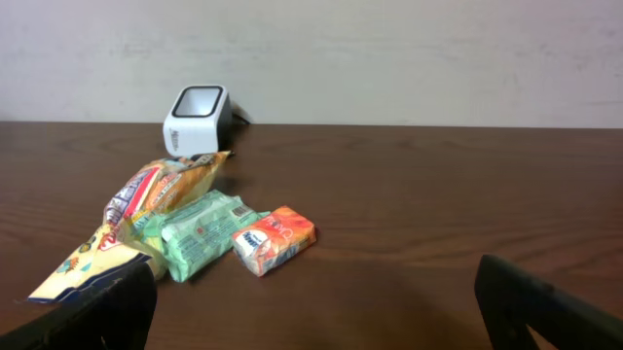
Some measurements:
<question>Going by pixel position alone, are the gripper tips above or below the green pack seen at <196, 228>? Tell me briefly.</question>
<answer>In the image, the gripper tips are below the green pack seen at <196, 228>.</answer>
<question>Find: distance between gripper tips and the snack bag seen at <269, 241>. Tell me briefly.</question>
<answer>Approximately 207 mm.</answer>
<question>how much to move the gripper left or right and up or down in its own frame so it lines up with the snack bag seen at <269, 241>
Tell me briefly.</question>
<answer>Move the gripper 38 mm left and 110 mm down.</answer>
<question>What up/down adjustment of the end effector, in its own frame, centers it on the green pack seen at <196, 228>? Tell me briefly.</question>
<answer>Shift 105 mm down.</answer>
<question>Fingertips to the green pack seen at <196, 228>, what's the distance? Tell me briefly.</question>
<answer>Roughly 239 mm.</answer>
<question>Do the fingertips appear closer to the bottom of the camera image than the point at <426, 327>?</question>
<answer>No.</answer>
